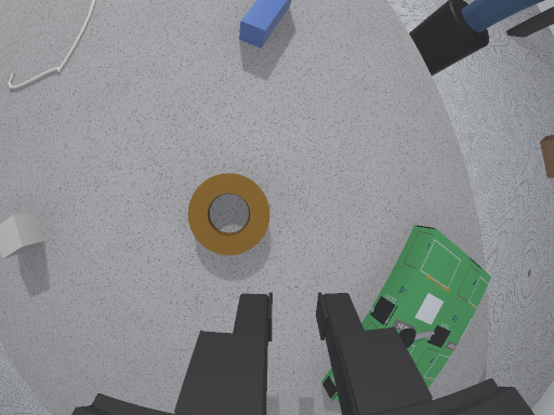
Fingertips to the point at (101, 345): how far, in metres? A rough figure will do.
0.22 metres
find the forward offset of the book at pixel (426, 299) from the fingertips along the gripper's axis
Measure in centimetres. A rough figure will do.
8 centimetres
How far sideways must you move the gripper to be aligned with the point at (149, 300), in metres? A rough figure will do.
Left 0.12 metres
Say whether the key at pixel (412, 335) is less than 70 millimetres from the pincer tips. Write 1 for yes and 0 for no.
0
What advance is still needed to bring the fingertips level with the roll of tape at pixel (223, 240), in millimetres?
82 millimetres
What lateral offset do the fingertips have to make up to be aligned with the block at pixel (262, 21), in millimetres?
Left 19 millimetres
